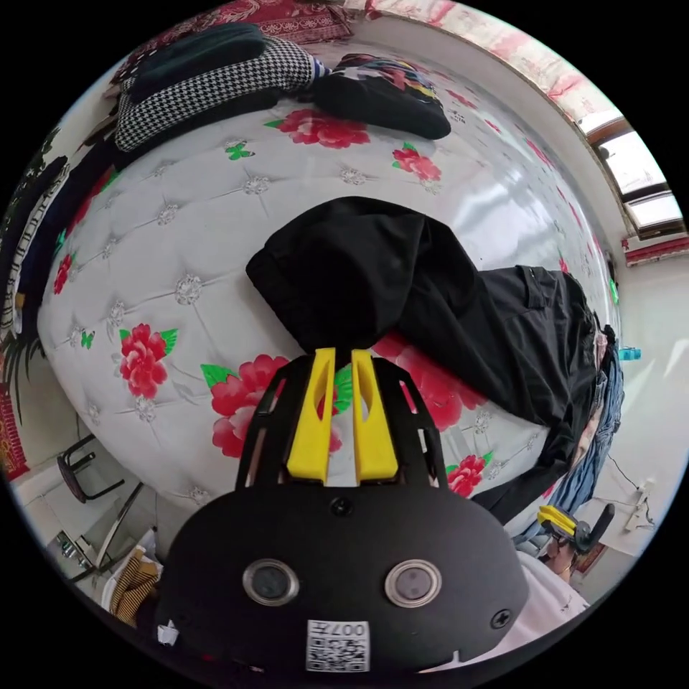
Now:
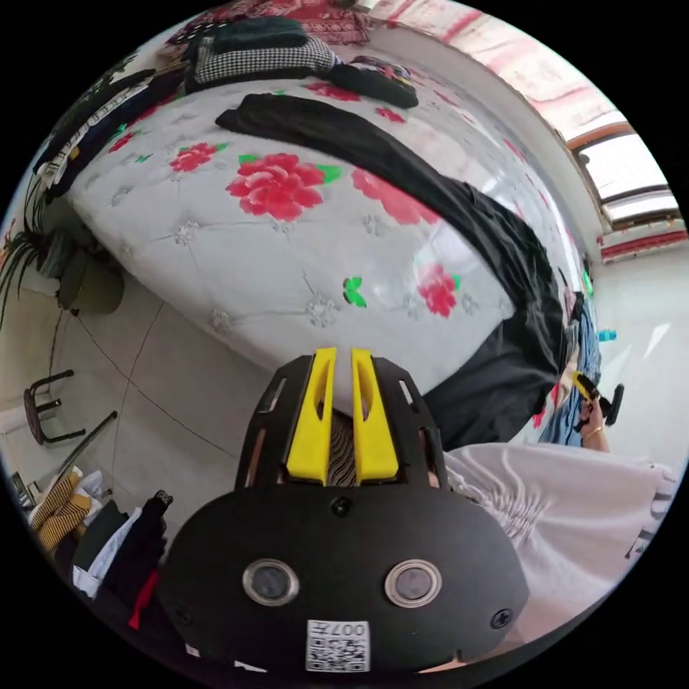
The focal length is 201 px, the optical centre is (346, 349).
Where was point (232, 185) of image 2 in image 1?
[216, 433]
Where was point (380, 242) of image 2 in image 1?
hidden
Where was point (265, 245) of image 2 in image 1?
hidden
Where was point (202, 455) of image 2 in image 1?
hidden
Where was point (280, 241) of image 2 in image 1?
hidden
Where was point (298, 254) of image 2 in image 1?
hidden
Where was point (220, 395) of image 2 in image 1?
hidden
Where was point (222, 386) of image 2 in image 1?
hidden
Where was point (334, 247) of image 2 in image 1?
hidden
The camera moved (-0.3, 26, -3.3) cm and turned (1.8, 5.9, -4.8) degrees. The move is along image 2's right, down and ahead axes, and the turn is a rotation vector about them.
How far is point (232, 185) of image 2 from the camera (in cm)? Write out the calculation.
Match in image 1: (216, 433)
Lens distortion: too large to triangulate
Estimated depth ≈ 16.6 cm
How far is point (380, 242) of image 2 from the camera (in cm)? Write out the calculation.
Match in image 1: hidden, so can't triangulate
Estimated depth ≈ 21.6 cm
